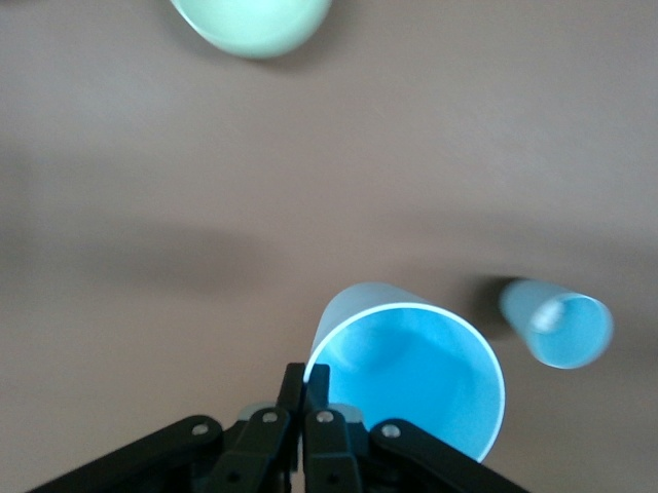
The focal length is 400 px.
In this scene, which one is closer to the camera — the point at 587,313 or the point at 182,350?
the point at 587,313

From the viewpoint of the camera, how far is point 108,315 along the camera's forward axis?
43.5 cm

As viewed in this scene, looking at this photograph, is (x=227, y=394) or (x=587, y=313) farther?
(x=227, y=394)

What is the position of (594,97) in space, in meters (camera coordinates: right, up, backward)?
(0.269, 0.158, -0.405)

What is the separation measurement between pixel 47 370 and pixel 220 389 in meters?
0.194

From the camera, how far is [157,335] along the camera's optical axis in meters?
0.444

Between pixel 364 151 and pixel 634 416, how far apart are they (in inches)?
18.96

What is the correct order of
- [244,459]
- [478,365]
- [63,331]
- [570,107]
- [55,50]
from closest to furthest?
1. [244,459]
2. [478,365]
3. [55,50]
4. [570,107]
5. [63,331]

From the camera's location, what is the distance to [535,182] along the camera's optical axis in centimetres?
42.3

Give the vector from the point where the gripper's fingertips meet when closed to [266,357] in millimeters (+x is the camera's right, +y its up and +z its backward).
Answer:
(-65, -61, -293)

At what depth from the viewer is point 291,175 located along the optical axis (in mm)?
408

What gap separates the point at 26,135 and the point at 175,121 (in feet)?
0.476

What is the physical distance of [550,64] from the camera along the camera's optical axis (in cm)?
39.5

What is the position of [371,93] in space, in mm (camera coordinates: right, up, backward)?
(39, 155, -393)

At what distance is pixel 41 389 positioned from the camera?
0.453 metres

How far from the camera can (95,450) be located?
0.476 m

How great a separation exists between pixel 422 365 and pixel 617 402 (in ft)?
1.459

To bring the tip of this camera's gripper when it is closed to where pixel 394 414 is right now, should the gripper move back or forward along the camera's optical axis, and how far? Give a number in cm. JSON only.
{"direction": "forward", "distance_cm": 3.0}

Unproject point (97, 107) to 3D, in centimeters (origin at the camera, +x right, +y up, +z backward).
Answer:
(-22.8, 13.9, -38.3)

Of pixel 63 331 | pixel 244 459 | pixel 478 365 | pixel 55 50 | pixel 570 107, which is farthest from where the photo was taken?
pixel 63 331

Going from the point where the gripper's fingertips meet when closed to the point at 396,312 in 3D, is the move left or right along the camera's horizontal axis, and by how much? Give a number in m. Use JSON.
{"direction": "right", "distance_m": 0.048}

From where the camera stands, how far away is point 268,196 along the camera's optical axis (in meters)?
0.413

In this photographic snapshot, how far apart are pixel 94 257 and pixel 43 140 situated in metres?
0.124

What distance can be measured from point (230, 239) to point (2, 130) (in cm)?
24.0

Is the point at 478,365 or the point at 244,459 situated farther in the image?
the point at 478,365

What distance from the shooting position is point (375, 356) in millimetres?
235

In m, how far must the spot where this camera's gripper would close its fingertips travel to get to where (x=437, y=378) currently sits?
0.068
